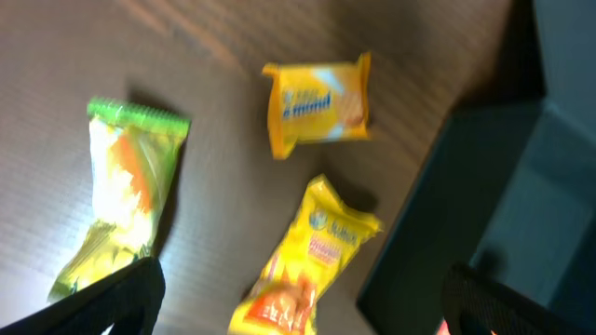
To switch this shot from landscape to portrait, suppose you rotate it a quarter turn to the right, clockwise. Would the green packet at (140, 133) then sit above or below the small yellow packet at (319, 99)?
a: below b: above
b
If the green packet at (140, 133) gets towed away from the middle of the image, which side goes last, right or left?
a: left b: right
b
